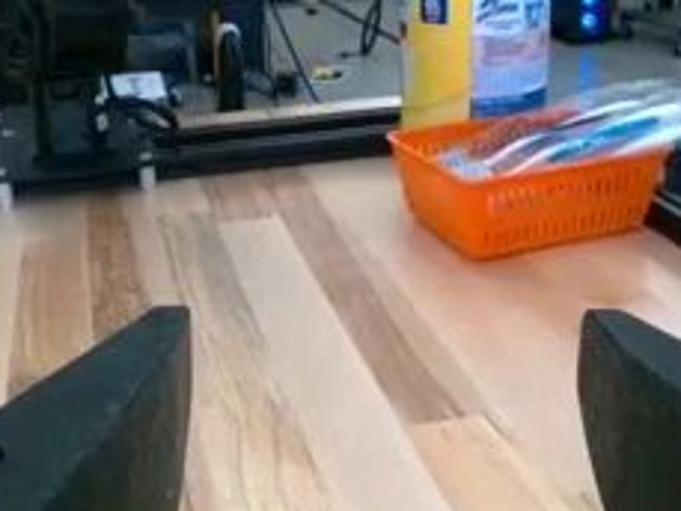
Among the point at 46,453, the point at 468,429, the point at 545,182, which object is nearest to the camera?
the point at 46,453

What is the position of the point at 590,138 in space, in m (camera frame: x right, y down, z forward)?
(0.158, -0.075, 0.616)

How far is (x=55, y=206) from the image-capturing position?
699 mm

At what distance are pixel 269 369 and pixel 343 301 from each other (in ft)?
0.274

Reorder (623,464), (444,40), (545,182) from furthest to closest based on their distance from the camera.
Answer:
1. (444,40)
2. (545,182)
3. (623,464)

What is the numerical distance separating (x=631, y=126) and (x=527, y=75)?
103 millimetres

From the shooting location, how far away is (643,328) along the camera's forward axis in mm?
102

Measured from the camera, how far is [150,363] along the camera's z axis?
0.290 ft

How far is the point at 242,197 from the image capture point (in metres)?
0.713

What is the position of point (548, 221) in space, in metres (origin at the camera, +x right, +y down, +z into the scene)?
(0.129, -0.022, 0.608)

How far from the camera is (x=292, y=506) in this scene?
394mm

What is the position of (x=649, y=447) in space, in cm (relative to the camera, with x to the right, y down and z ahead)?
(2.8, 1.7, 9.0)

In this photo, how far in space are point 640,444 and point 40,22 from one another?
0.661 m

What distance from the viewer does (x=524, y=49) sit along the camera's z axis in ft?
2.231

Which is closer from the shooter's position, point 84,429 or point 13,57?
point 84,429

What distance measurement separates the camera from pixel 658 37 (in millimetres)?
4757

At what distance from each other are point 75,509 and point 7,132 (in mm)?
766

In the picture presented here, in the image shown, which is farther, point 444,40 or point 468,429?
point 444,40

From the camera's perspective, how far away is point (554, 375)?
482 mm

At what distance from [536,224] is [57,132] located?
1.210 feet

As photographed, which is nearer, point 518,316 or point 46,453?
point 46,453

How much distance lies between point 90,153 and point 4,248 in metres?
0.134

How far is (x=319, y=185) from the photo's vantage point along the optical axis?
72.9 cm
